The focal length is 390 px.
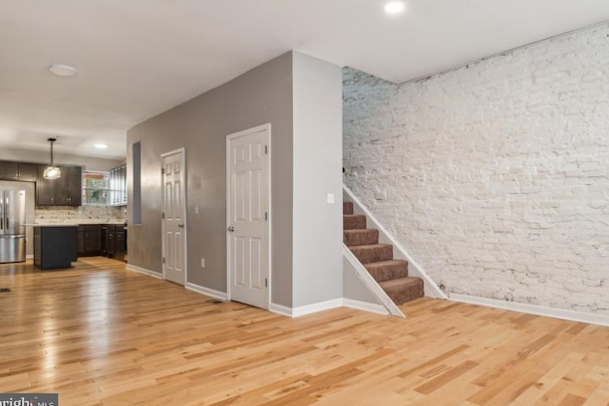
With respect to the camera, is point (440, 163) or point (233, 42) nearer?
point (233, 42)

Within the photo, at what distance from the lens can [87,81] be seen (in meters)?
5.05

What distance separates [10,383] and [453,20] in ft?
14.4

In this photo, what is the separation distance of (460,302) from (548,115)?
88.5 inches

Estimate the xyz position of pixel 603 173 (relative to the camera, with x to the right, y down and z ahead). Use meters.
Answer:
(2.79, -0.27, 3.62)

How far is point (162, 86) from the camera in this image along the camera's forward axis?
5265 millimetres

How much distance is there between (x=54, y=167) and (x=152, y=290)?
16.0ft

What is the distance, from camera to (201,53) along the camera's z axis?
13.8 ft

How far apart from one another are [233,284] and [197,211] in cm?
136

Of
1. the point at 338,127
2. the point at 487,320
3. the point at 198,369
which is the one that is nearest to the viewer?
the point at 198,369

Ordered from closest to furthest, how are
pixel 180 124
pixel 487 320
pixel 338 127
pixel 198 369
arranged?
pixel 198 369 < pixel 487 320 < pixel 338 127 < pixel 180 124

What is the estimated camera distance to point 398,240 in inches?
208

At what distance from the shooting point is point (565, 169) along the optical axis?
383 centimetres

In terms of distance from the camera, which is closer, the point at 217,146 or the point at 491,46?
the point at 491,46

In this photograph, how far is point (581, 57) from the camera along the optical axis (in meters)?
3.76

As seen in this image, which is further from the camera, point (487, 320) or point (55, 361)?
point (487, 320)

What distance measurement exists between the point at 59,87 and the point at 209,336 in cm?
412

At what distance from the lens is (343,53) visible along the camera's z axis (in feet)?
13.9

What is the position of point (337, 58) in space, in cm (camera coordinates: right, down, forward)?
(37, -163, 438)

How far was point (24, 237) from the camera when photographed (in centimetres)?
915

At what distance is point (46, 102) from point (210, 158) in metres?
2.82

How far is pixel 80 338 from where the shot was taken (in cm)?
337

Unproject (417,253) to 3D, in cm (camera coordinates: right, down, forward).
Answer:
(147, 66, 507)
